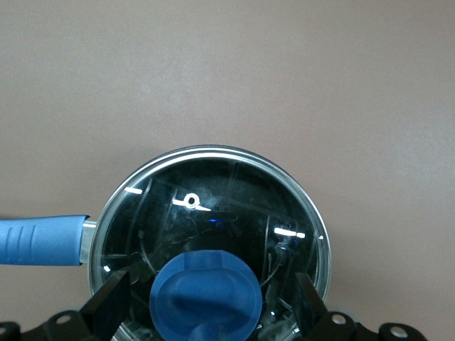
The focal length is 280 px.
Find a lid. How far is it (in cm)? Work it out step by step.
Position in the image: (197, 198)
Edge pixels: (93, 243), (327, 242)
Apparent size = sqrt((327 - 93)**2 + (243 - 242)**2) = 234 px
Actual size ~ 15.9 cm
Distance = focal length * actual size / apparent size = 280 * 15.9 / 234 = 19.0 cm
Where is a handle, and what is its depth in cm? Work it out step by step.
Position in the image: (47, 241)
Edge pixels: (44, 217), (44, 265)
Apparent size = 265 - 217 = 48 px
Actual size ~ 3.4 cm
Distance = focal length * actual size / apparent size = 280 * 3.4 / 48 = 19.8 cm
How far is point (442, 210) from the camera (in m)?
0.290
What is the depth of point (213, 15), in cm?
26.5
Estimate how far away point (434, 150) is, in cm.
28.5
